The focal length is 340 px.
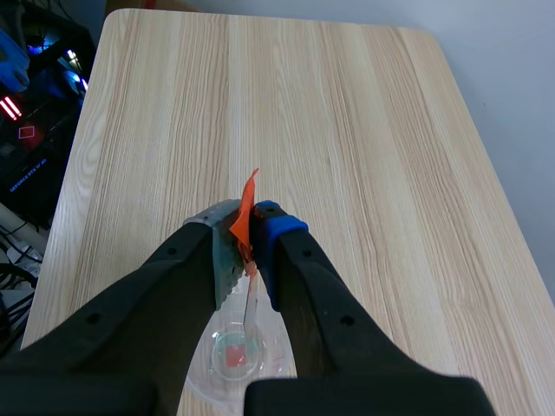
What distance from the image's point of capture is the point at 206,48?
557 mm

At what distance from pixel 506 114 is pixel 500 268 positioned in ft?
1.316

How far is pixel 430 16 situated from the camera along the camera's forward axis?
0.634 meters

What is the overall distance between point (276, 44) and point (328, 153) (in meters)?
0.238

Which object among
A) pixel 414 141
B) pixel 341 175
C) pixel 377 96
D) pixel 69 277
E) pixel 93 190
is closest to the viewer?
pixel 69 277

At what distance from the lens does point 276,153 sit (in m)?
0.478

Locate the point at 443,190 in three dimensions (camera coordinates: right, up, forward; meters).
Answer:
(0.231, 0.022, 0.486)

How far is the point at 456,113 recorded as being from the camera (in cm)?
56.3

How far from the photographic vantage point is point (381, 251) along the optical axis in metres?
0.430

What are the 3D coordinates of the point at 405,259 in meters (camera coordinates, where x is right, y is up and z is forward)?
(0.155, -0.068, 0.429)

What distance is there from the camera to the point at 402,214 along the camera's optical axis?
1.505ft

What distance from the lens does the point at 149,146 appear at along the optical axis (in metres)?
0.455

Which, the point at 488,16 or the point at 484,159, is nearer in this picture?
the point at 484,159

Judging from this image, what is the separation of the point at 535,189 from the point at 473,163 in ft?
1.230

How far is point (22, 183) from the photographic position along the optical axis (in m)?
0.963

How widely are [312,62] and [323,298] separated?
57.0 cm

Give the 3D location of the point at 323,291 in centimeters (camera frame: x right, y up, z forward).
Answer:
(0.9, -1.9, 7.3)

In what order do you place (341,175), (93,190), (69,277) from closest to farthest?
1. (69,277)
2. (93,190)
3. (341,175)

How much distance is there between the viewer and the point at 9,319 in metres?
0.540

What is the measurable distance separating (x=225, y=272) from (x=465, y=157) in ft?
1.682

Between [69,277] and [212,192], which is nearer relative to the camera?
[69,277]

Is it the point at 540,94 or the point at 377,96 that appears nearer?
the point at 377,96

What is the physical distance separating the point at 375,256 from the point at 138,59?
0.462 metres
